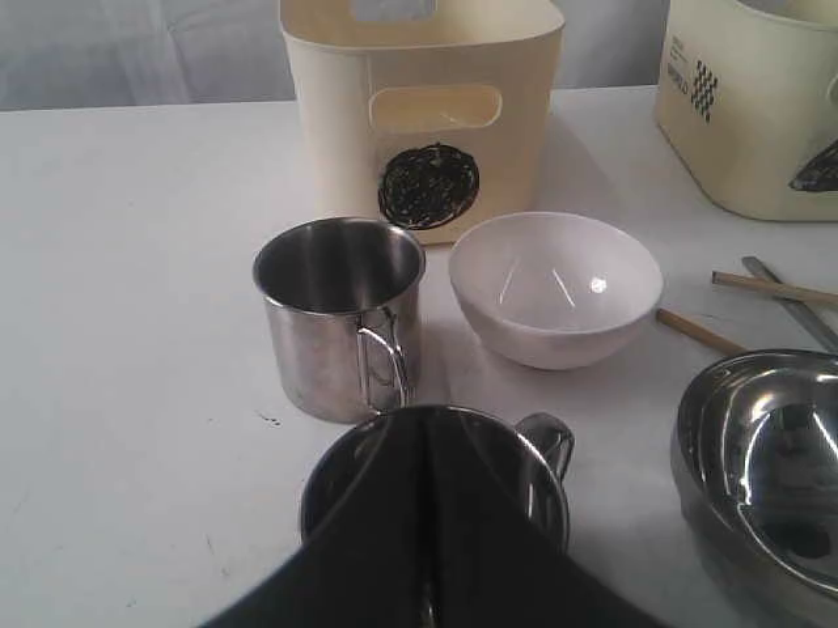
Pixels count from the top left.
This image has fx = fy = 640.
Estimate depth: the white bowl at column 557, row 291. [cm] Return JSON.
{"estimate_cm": 40.4}
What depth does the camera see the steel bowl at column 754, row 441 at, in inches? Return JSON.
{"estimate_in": 10.2}
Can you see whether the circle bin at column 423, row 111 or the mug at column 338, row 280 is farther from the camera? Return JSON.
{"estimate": "circle bin"}
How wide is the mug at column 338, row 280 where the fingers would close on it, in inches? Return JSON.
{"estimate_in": 2.8}
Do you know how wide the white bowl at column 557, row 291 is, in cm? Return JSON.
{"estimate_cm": 10.6}
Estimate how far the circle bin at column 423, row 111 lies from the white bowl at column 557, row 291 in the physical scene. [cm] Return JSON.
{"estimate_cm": 28.4}
